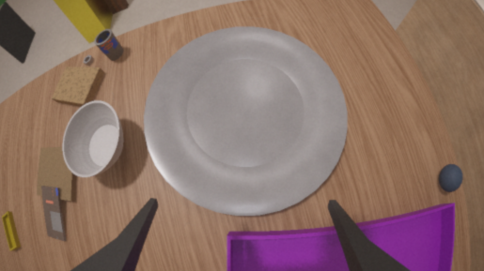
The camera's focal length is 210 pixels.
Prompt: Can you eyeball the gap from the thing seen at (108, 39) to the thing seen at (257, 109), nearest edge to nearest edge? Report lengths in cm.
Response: 9.3

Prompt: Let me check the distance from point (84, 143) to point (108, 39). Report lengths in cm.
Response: 14.6

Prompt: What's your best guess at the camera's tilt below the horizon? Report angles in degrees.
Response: 73

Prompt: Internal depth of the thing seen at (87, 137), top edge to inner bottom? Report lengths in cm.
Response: 3.5

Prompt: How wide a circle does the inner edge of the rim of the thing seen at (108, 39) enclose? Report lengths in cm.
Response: 2.5

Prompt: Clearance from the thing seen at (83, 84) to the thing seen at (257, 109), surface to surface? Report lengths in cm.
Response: 10.3

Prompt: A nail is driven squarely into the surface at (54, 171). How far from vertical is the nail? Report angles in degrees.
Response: 0

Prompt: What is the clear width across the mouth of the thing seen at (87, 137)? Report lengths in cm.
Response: 8.5

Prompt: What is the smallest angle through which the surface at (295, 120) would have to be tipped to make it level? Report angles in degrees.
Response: 0

